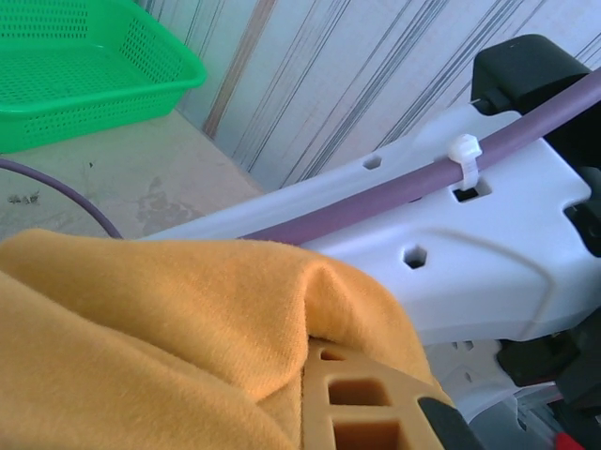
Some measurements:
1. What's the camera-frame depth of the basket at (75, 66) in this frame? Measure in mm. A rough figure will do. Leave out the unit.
602
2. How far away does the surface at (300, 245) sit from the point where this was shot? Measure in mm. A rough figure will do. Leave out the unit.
94
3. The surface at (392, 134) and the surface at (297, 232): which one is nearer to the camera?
surface at (297, 232)
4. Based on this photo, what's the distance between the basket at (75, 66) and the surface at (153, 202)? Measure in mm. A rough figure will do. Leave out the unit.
298
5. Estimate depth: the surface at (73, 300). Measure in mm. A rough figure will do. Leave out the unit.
60
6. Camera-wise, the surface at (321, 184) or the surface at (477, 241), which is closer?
surface at (477, 241)
